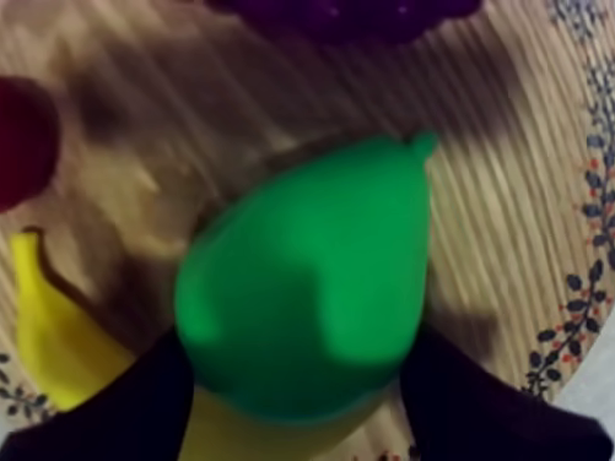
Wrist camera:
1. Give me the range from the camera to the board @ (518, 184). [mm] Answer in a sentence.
The board @ (518, 184) is at a depth of 163 millimetres.
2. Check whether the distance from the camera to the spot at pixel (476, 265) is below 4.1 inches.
no
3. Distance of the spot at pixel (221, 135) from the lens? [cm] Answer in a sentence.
The spot at pixel (221, 135) appears at a camera distance of 16.7 centimetres.
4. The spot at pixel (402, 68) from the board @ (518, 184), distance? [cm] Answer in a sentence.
A string stretched from the spot at pixel (402, 68) to the board @ (518, 184) would measure 6.0 centimetres.
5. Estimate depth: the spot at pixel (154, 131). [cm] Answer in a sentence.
The depth of the spot at pixel (154, 131) is 16.8 centimetres.
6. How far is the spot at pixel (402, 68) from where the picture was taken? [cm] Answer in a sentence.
Along the camera's viewing axis, the spot at pixel (402, 68) is 15.8 centimetres out.
